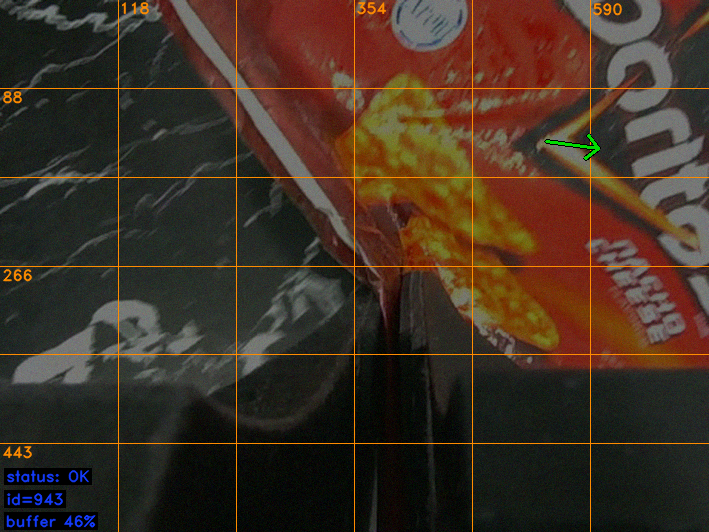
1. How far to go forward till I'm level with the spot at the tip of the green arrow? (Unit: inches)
2.6 inches
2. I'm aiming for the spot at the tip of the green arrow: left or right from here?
right
